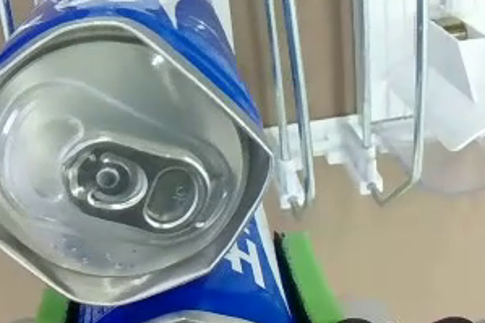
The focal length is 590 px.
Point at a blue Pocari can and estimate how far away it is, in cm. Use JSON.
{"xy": [111, 155], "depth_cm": 9.3}
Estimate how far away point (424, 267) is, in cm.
28.4
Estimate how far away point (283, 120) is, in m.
0.237
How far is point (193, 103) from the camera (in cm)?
9.1
